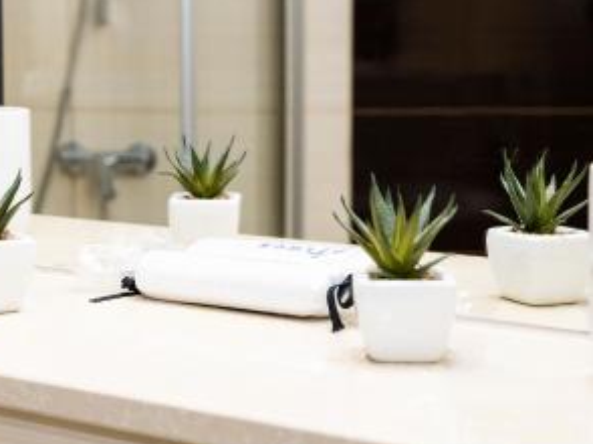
From this vantage point, how far off is the green succulent plant at pixel x=398, y=233 in metres?
Answer:
The depth at the green succulent plant at pixel x=398, y=233 is 1.16 metres.
i need the depth for the spot at x=392, y=41
In metres, please.
Answer:
The camera is separated from the spot at x=392, y=41 by 1.30 metres.
i need the depth for the spot at x=1, y=263
In metres, please.
Answer:
In camera coordinates, the spot at x=1, y=263 has a depth of 1.27 metres.
